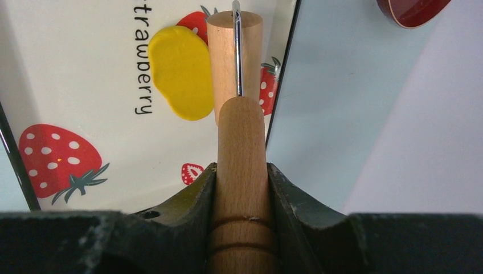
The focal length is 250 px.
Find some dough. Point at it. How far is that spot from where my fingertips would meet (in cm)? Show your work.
Where the fingertips would meet: pixel (242, 166), depth ≈ 14.9 cm
Dough: pixel (181, 71), depth ≈ 23.5 cm
Forward = object depth - fingertip depth = 23.5 - 14.9 = 8.6 cm
Right of the fingertips ≈ -5.9 cm
Down from the fingertips ≈ -8.1 cm
Distance = sqrt(forward^2 + right^2 + down^2) = sqrt(8.6^2 + (-5.9)^2 + (-8.1)^2) = 13.2 cm
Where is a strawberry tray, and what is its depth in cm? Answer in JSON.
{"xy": [68, 74], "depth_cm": 18.9}
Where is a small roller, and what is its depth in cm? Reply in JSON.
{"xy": [226, 68], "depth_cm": 17.5}
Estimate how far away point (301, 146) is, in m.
0.439
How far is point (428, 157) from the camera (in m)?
0.541
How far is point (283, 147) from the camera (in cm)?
40.9
